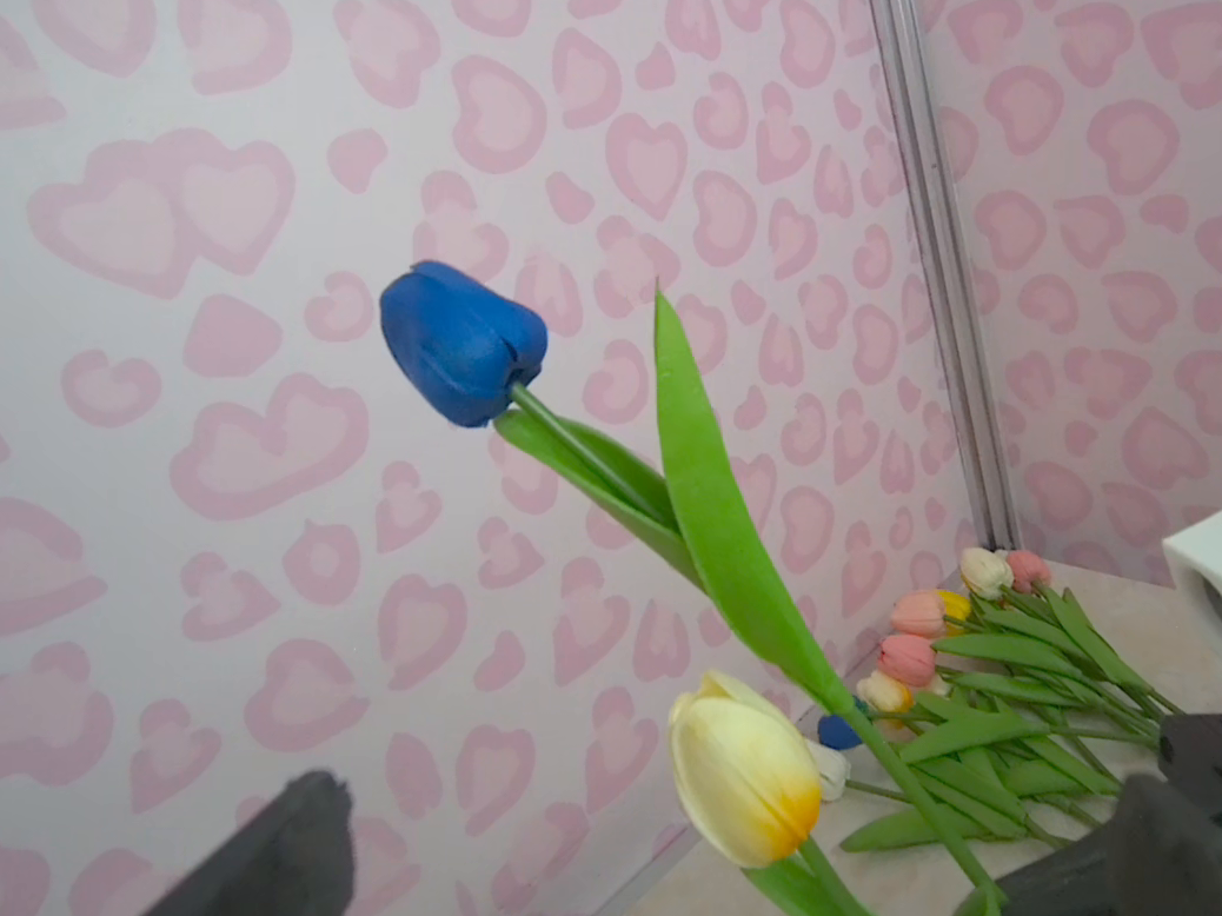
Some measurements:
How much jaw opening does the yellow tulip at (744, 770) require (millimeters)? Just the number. 44
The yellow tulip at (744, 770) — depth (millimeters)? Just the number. 187
